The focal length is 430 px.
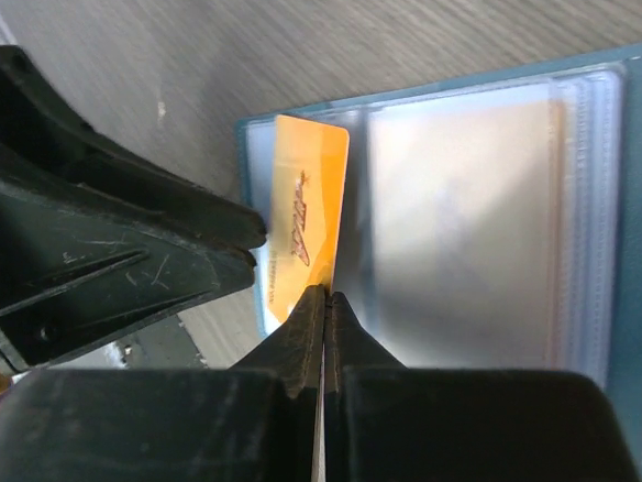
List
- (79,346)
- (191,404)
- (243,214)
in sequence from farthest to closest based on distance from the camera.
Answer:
(243,214) → (79,346) → (191,404)

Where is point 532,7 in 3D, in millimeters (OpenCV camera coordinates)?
(53, -59, 107)

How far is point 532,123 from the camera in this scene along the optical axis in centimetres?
11.0

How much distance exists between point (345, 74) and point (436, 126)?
4.2 centimetres

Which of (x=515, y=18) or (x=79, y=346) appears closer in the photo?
(x=515, y=18)

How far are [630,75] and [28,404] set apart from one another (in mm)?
121

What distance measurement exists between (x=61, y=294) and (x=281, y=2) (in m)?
0.13

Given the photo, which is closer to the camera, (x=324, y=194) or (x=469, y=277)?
(x=469, y=277)

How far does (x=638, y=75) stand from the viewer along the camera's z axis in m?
0.09

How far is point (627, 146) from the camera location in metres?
0.10

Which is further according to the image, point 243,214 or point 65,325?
point 243,214

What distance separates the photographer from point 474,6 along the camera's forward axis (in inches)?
4.60

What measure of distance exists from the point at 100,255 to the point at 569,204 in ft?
0.46

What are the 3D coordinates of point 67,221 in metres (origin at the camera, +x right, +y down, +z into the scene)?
(-0.079, -0.006, 0.135)

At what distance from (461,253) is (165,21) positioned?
194 millimetres

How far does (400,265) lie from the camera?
144 millimetres

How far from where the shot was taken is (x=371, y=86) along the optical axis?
0.14 meters

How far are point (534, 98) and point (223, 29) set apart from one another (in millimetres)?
141

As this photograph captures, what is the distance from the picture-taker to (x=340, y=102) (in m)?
0.15

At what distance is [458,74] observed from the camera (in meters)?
0.12

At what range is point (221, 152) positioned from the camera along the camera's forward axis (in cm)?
21.0

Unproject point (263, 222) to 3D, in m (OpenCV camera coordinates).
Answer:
(-0.024, -0.008, 0.183)

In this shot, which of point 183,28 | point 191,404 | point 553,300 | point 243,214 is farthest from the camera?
point 183,28
